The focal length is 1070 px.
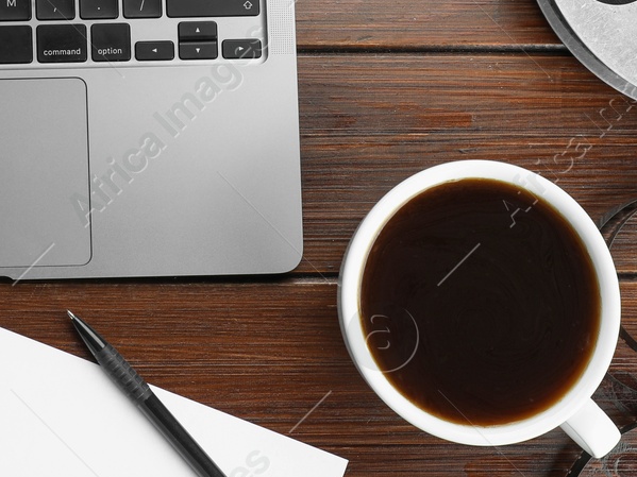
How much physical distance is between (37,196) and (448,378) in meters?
0.27

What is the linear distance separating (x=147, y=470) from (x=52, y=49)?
0.90 ft

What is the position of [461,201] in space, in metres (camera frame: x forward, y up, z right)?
(0.65, 0.02, 0.08)

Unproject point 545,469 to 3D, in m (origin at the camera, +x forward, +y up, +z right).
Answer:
(0.75, -0.15, 0.15)

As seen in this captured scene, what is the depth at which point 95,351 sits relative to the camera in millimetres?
681

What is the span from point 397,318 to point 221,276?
12 cm

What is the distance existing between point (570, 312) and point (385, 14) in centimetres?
23

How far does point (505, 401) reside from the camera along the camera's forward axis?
666 millimetres

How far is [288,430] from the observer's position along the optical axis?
0.72 m

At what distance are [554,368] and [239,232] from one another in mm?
204

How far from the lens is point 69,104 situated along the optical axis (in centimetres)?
65

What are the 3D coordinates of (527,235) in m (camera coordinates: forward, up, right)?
(0.66, 0.00, 0.12)

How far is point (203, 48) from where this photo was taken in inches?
25.9

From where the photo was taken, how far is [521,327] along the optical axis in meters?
0.67

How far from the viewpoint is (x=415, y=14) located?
2.38ft

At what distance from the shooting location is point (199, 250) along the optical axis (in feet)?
2.23

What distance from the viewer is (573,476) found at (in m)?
0.74

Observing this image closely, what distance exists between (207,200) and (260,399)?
14 centimetres
